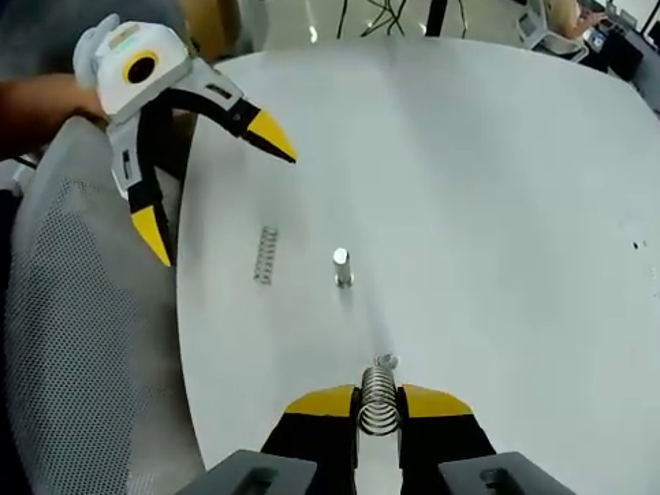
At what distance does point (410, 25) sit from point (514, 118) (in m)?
2.151

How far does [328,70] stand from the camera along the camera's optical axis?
15.29 inches

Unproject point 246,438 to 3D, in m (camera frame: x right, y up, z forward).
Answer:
(-0.079, -0.163, 0.205)

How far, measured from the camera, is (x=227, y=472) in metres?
0.049

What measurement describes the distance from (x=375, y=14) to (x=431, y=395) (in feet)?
9.200

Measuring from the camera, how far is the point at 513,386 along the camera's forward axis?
0.656 ft

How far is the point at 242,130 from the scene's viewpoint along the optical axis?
0.204 meters

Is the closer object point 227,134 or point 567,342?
point 567,342

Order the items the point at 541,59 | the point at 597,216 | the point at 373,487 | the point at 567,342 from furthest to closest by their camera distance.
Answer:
the point at 541,59 > the point at 597,216 > the point at 567,342 > the point at 373,487

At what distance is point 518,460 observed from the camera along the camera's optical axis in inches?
1.66

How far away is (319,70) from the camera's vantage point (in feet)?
1.280

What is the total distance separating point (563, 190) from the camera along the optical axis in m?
0.278

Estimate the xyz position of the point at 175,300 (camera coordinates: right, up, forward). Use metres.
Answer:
(-0.169, -0.054, 0.278)

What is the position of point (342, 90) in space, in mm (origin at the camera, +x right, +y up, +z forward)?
(11, 219, 363)

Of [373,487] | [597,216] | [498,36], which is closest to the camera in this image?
[373,487]

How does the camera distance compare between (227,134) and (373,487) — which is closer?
(373,487)

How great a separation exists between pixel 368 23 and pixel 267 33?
32.44 inches

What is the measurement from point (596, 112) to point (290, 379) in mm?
706

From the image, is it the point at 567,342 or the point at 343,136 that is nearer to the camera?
the point at 567,342

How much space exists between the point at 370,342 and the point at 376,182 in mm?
161

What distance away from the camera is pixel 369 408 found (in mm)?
103

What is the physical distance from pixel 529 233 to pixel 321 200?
0.742 ft

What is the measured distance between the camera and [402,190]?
0.946 feet
